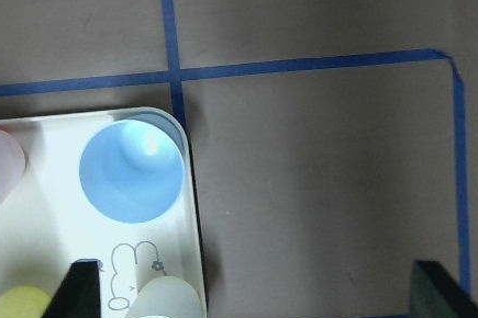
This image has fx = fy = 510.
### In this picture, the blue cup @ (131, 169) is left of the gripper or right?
I'd say left.

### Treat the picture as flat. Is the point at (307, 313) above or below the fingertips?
In the picture, the point at (307, 313) is below the fingertips.

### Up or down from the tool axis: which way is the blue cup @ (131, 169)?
Move the gripper down.

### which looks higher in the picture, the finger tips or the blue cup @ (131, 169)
In the picture, the blue cup @ (131, 169) appears higher than the finger tips.

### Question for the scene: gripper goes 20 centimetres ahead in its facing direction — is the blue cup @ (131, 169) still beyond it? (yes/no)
Yes.

